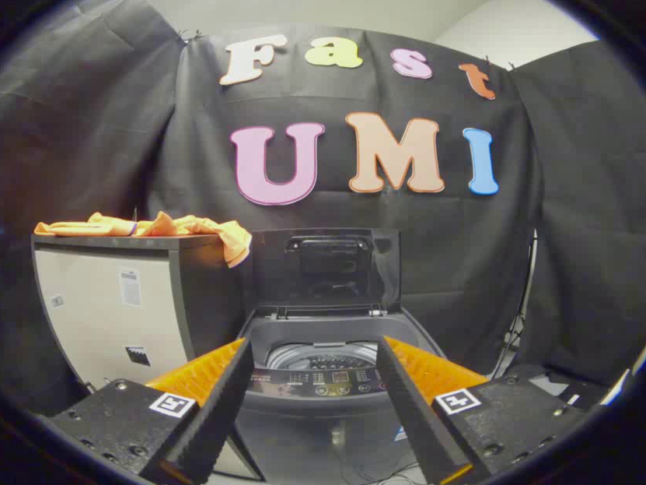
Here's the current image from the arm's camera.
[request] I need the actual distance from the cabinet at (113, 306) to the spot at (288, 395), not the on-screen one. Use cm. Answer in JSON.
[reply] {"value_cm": 28.6}
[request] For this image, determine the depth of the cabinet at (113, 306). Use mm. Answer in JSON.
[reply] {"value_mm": 259}
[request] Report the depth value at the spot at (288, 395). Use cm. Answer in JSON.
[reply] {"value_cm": 28.6}
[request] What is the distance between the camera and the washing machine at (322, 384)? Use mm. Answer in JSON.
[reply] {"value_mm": 307}
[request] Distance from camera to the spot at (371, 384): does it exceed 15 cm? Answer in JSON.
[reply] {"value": true}
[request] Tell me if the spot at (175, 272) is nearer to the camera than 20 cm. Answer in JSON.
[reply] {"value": false}
